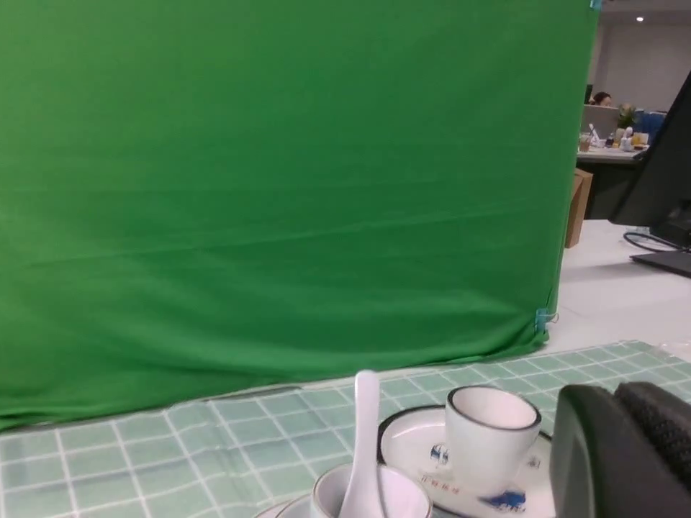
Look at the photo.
Is point (160, 466) out past 80 cm from the camera? (Y/N) Answer: N.
Estimate the camera's range to point (540, 191). Measure in cm. Number only. Answer: 79.0
What's the range from the camera to point (559, 96) in cm? Number only. Answer: 75.6
How far away does point (640, 412) sit from the point where this was shot in cm? Number only. Answer: 10.2
